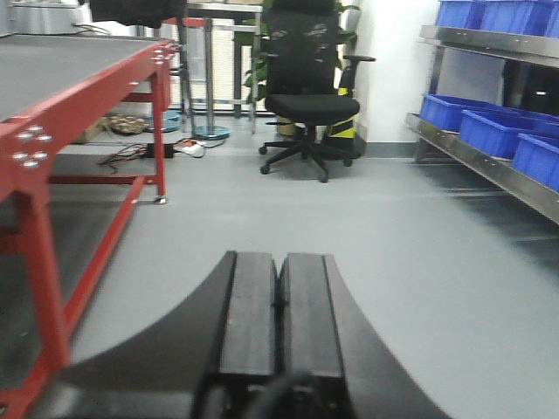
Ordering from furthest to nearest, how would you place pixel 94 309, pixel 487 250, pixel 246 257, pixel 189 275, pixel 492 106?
1. pixel 492 106
2. pixel 487 250
3. pixel 189 275
4. pixel 94 309
5. pixel 246 257

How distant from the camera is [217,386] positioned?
0.250 ft

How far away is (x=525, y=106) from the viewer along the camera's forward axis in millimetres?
2937

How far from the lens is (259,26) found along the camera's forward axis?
3223mm

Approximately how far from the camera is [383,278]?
1.705 meters

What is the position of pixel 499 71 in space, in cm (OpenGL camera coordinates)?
(154.2, 78.9, -292.0)

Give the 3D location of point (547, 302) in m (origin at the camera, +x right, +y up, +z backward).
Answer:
(1.027, -0.422, -1.604)

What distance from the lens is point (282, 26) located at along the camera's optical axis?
8.971ft

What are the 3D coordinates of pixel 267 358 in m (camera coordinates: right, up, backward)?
(0.000, -0.033, -0.083)

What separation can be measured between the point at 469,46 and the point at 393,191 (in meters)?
0.849

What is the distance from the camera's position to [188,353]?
76 millimetres

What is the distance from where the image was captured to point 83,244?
73.44 inches

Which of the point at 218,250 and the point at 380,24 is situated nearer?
the point at 218,250

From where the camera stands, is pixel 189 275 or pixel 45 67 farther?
pixel 189 275

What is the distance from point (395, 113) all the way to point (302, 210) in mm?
1187

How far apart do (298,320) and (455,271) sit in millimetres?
1862

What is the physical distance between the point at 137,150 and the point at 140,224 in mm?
1107

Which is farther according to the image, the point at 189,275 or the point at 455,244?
the point at 455,244

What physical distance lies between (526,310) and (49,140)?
161.9 cm

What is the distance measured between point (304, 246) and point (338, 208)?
0.453 m

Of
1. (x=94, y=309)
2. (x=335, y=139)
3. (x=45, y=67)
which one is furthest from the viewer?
(x=335, y=139)

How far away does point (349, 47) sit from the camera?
3.398m

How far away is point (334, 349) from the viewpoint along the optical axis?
84mm
